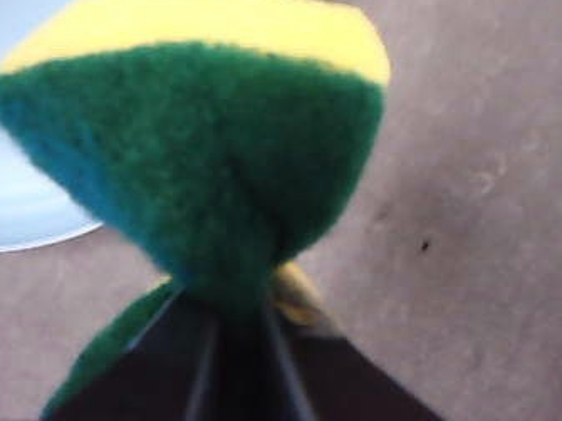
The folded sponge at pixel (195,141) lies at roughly 11 cm from the camera.
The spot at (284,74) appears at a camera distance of 11 cm.
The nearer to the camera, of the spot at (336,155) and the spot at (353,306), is the spot at (336,155).
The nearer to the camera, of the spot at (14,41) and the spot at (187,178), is the spot at (187,178).
